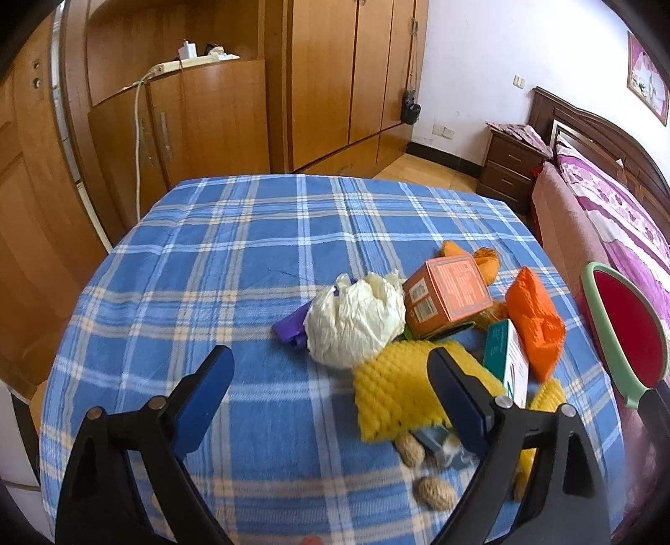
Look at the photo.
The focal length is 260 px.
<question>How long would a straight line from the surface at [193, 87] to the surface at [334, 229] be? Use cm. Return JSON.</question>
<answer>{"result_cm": 58.9}</answer>
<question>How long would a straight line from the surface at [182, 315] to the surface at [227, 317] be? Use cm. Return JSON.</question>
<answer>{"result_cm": 4.2}</answer>
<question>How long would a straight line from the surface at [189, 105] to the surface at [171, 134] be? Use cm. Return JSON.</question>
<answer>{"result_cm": 9.3}</answer>
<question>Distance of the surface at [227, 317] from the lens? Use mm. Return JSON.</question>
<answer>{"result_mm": 191}</answer>
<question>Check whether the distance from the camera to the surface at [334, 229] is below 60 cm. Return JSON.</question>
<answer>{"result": true}</answer>
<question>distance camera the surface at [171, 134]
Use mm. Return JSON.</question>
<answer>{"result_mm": 509}</answer>
